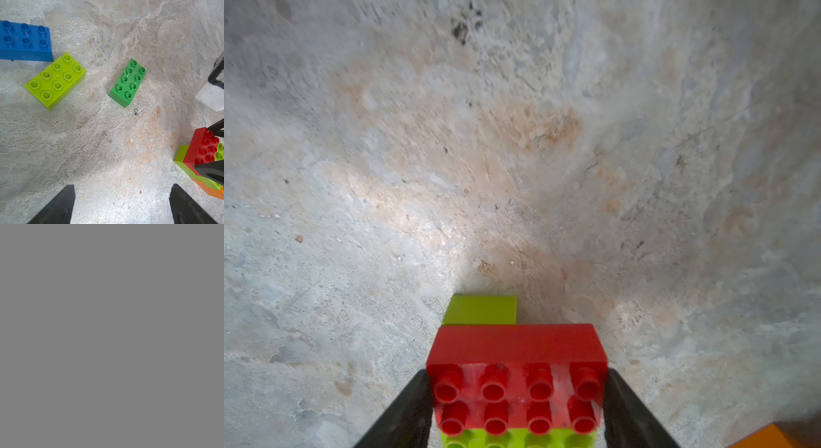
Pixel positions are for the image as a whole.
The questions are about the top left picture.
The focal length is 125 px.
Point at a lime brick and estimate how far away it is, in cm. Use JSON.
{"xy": [55, 80], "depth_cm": 14.1}
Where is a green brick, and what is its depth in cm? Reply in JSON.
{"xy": [127, 82], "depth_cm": 17.7}
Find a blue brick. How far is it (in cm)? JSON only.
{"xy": [15, 40], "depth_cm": 13.3}
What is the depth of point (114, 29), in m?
0.21
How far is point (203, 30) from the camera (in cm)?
30.6
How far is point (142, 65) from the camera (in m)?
0.22
